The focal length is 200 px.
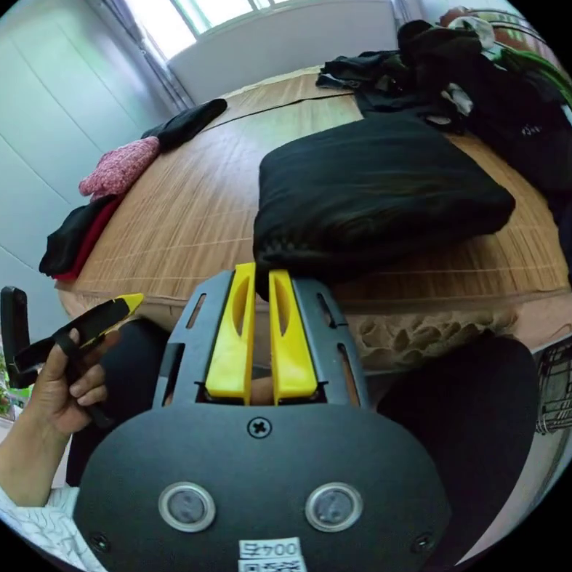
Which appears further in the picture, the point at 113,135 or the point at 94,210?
the point at 113,135

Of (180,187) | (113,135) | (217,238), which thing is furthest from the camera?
(113,135)

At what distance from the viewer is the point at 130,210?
2.077 feet

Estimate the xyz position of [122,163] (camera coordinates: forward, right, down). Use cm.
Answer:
(70.4, -82.3, -62.7)

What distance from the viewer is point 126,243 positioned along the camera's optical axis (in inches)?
20.45

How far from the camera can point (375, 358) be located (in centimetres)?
29.7

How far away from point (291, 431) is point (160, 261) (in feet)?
1.56

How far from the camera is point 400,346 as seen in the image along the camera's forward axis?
272 mm

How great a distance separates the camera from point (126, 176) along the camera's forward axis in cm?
73.1

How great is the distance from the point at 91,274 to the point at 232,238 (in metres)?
0.62

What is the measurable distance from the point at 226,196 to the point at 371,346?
0.44 metres

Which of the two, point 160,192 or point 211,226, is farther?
point 160,192

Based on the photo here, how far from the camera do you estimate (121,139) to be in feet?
4.64

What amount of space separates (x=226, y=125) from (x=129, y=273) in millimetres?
800

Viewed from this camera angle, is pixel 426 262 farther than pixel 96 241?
No

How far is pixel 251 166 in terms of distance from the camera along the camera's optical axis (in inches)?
18.97

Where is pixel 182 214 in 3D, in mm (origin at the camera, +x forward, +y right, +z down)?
(476, -274, -189)

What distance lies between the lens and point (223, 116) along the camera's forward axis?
33.54 inches

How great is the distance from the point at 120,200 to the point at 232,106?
878 mm

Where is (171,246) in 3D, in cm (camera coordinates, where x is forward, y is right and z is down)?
(42.6, -26.8, -9.3)

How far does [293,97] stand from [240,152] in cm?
51.3

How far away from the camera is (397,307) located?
24.8 centimetres

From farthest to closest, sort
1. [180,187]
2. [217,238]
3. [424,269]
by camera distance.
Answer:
[180,187], [217,238], [424,269]
